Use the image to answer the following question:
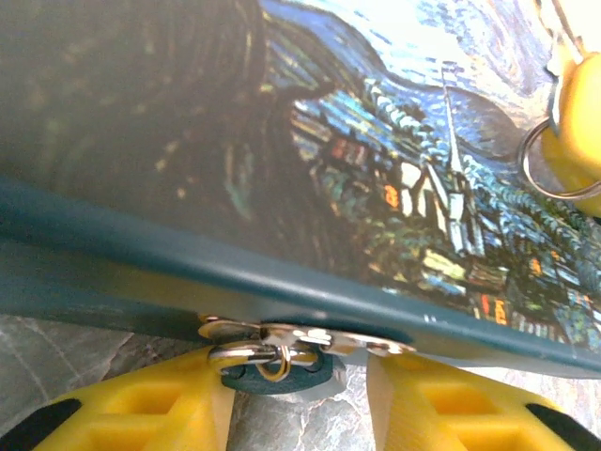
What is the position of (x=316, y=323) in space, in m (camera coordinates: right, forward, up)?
(0.004, 0.063, -0.016)

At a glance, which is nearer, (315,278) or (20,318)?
(315,278)

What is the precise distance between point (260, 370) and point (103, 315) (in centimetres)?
3.4

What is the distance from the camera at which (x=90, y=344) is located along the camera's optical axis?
0.09 m

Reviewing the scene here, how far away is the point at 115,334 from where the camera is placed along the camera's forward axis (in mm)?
89

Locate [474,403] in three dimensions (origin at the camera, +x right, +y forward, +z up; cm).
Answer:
(3.4, 6.9, -3.3)

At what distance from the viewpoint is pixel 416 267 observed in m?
0.06

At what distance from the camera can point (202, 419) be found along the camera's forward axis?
2.63 inches

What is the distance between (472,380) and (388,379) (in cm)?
1.6

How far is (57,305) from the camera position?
2.67 inches

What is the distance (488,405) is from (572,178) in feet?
0.14

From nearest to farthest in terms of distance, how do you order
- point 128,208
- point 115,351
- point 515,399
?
1. point 128,208
2. point 515,399
3. point 115,351

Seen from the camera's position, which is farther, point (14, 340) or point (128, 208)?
point (14, 340)

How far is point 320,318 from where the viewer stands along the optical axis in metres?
0.06

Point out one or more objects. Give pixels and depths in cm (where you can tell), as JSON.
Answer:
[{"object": "metal hasp", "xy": [300, 336], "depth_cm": 6.5}, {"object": "key ring", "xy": [549, 164]}, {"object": "padlock", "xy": [241, 354], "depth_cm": 7.5}]

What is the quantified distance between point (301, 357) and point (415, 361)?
2.5cm

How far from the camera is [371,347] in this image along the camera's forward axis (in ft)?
0.23

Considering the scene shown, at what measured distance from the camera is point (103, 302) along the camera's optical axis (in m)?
0.06
